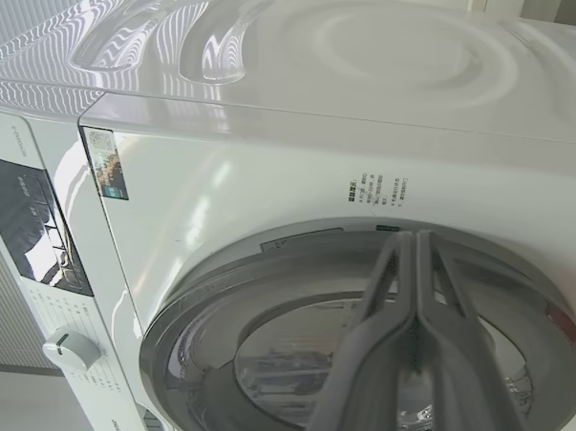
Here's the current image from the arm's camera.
The dial near (69, 351) lies at a distance from the white washing machine near (458, 141) of about 0.483 metres.
Relative to the camera, the point at (480, 163) sits at a depth of 0.366 metres.
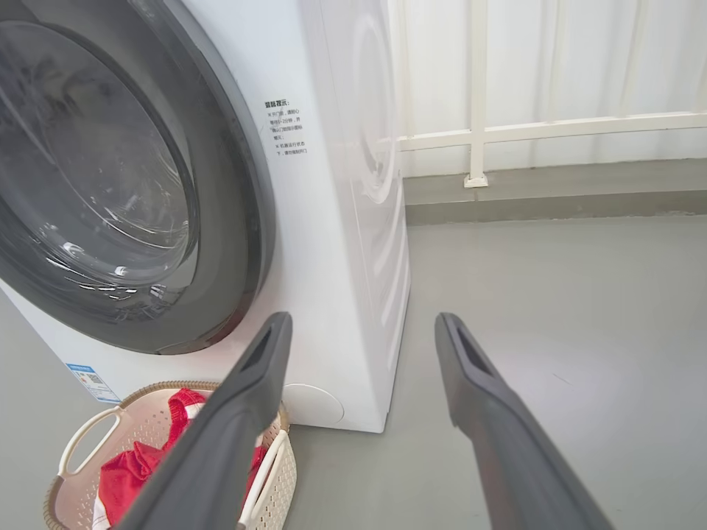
The point at (705, 216) lies at a distance from the white railing near (543, 124) of about 0.542 metres.
Relative to the camera, the point at (397, 506) sits at a depth of 0.494 metres.
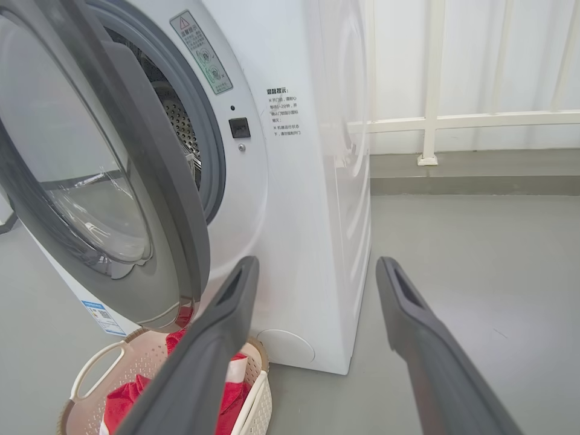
The door near (163, 200) lies at a distance from the washing machine near (308, 211) of about 0.179 metres.
Relative to the camera, the point at (355, 68) sits at a depth of 0.515 metres.
